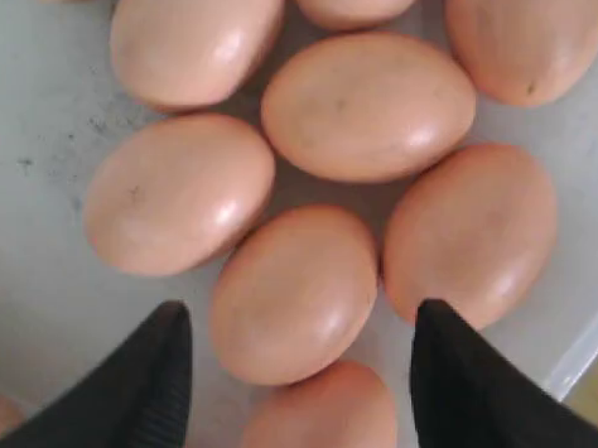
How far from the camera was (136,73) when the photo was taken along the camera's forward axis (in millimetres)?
168

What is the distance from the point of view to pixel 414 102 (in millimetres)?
162

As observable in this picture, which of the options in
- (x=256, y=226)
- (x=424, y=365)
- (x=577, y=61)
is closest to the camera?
(x=424, y=365)

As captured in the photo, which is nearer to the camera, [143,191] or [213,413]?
[143,191]

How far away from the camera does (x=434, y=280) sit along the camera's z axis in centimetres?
17.0

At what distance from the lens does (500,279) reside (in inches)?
6.51

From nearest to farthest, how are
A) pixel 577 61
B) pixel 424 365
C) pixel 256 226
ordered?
pixel 424 365 → pixel 577 61 → pixel 256 226

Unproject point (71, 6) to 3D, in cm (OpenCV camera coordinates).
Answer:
(-7.6, -7.3, 20.6)

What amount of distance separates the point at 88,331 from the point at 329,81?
0.413 feet

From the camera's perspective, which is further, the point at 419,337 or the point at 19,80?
the point at 19,80

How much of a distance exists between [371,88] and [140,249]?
7.6 cm

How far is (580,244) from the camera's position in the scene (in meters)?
0.21

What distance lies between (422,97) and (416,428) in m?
0.09

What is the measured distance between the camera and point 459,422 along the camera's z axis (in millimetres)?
93

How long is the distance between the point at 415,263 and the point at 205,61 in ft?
0.26

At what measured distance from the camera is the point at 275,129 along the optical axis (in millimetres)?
171

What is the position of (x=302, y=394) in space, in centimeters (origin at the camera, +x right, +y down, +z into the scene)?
(0.1, 4.9, 18.6)

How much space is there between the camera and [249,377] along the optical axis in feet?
0.59

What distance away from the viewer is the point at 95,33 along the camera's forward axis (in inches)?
8.14

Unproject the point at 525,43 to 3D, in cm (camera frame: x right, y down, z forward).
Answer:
(5.9, -4.7, 15.9)

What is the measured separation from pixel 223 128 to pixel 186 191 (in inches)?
0.82

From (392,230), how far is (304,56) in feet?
0.18

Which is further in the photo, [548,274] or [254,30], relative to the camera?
[548,274]
